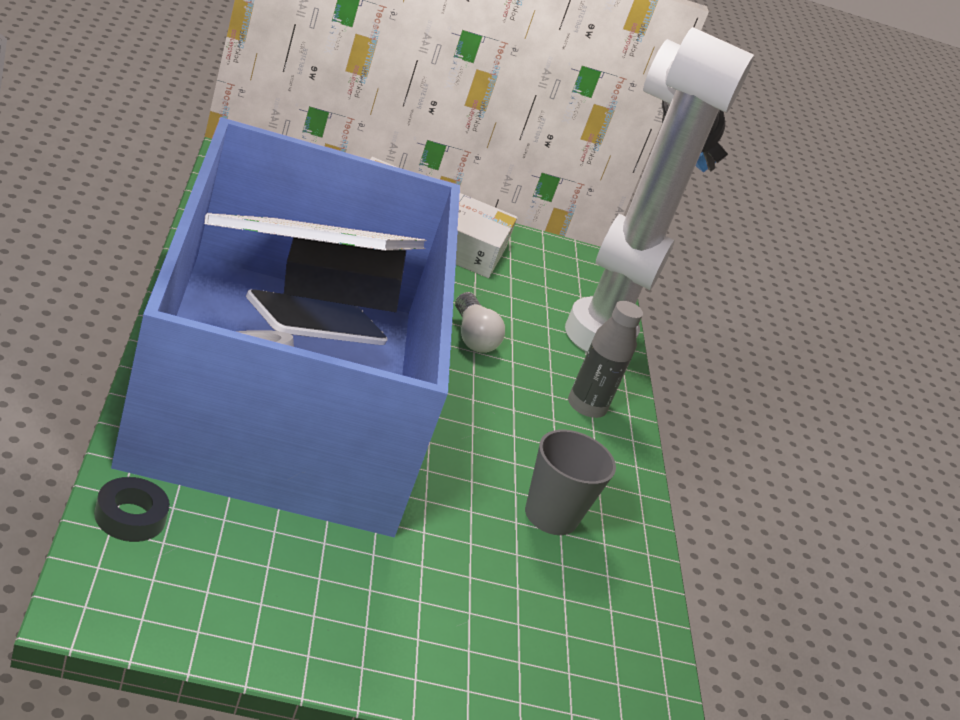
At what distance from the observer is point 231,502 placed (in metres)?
1.27

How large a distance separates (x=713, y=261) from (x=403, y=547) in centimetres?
260.0

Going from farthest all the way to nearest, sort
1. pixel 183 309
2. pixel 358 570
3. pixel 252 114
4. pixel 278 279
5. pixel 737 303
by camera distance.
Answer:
1. pixel 737 303
2. pixel 252 114
3. pixel 278 279
4. pixel 183 309
5. pixel 358 570

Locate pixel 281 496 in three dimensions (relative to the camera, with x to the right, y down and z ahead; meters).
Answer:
(-0.178, 0.122, 1.277)

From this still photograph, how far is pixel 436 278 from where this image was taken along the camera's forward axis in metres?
1.43

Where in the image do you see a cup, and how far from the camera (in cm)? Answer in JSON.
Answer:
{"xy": [563, 493], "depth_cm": 133.6}

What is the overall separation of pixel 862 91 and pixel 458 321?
400.1 cm

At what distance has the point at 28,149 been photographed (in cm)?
318.1

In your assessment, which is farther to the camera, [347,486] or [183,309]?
[183,309]

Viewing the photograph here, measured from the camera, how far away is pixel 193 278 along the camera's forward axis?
153.1 cm

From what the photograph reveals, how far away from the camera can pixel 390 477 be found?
1262 millimetres

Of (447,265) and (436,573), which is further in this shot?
(447,265)

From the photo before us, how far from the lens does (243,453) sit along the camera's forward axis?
1250 millimetres

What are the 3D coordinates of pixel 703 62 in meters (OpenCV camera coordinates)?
(0.224, -0.298, 1.431)

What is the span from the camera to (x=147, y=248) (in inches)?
118.52

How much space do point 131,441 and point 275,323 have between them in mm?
178

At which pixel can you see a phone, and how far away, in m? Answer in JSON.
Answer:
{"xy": [316, 318], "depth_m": 1.388}

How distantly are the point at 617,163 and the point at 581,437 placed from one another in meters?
0.70

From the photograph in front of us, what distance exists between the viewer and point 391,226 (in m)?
1.54
